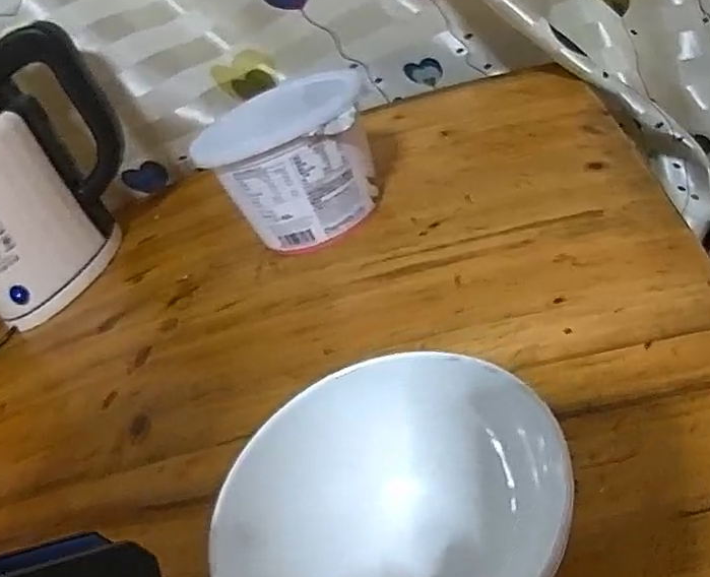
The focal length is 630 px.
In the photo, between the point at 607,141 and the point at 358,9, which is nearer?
the point at 607,141

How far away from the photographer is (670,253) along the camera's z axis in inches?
11.53

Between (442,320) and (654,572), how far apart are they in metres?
0.17

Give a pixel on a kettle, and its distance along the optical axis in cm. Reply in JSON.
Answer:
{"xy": [10, 194], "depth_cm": 47.2}

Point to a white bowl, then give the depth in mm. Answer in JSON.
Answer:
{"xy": [392, 518], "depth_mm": 201}

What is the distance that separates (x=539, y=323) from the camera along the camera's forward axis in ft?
0.94

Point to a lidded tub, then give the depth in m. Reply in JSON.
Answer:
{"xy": [301, 161], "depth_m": 0.370}

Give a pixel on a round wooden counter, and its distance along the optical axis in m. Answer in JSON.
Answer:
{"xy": [551, 273], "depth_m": 0.312}

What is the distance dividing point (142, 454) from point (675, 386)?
0.895ft

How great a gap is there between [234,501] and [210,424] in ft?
0.44

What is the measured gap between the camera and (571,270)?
0.31 meters

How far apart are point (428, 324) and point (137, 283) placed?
277 millimetres

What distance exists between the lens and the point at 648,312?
26.8 cm

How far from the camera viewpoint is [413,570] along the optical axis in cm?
18.6

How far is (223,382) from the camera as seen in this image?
13.51 inches

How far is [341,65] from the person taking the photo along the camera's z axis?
620 mm

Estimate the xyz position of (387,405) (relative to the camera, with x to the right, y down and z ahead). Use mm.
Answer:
(11, 40, 209)

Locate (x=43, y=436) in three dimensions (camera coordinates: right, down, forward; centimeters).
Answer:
(-21.7, 8.7, 38.4)

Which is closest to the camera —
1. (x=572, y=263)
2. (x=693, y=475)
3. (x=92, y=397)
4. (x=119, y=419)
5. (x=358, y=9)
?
(x=693, y=475)

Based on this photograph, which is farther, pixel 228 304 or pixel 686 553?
pixel 228 304

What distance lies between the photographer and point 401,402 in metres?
0.21
